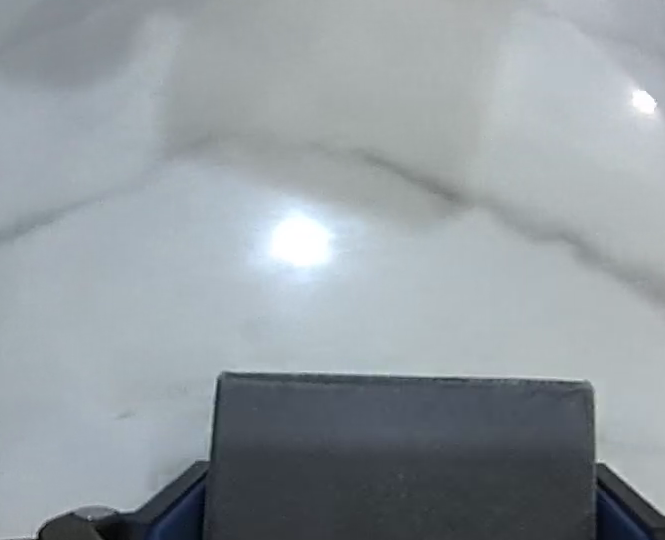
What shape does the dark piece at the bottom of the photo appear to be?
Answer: It looks like a rectangle with slightly rounded top corners.
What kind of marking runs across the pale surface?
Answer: An uneven grey vein, like those in marble, runs across it.
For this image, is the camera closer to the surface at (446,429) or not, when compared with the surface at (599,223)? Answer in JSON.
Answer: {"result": true}
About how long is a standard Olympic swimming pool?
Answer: A standard Olympic swimming pool is 50 metres long.
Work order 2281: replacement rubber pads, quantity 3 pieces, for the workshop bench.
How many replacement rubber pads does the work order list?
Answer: The work order lists 3 pieces.
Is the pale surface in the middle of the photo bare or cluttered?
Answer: Bare, with nothing resting there.
